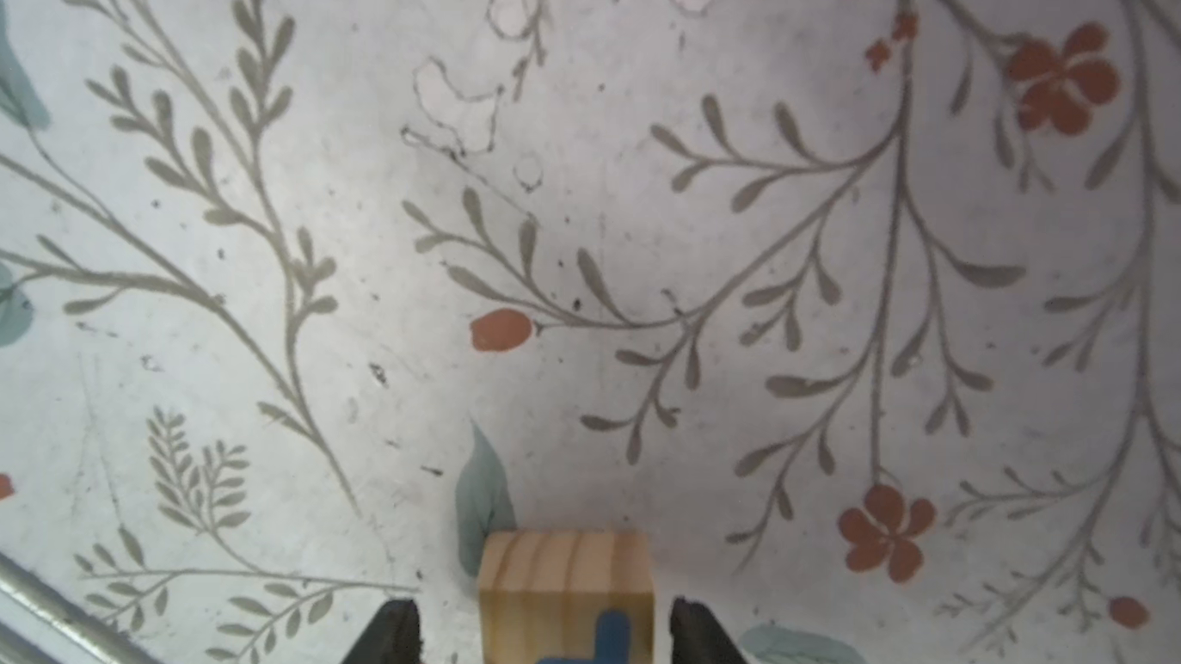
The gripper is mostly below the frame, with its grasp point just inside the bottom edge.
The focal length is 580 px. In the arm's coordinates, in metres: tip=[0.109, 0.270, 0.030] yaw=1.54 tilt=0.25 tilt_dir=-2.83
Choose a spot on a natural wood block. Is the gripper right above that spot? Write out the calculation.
Natural wood block: pixel (564, 584)
Where the gripper would land: (539, 637)
Gap right in the image ≈ 0.005 m
Gap up in the image ≈ 0.008 m
Image right, in the arm's axes = (cos(yaw), sin(yaw)) = (cos(1.54), sin(1.54)) = (0.031, 1.000)
Image up, in the arm's axes = (-sin(yaw), cos(yaw)) = (-1.000, 0.031)
Move = gap right × image right + gap up × image up = 0.005 × (0.031, 1.000) + 0.008 × (-1.000, 0.031) = (-0.008, 0.005) m
New position = tip + move = (0.109, 0.270) + (-0.008, 0.005) = (0.101, 0.275) m
Distance to move = √((-0.008)² + 0.005²) = 0.009 m
Lined up (within 0.02 m)? 0.009 < 0.02, so yes
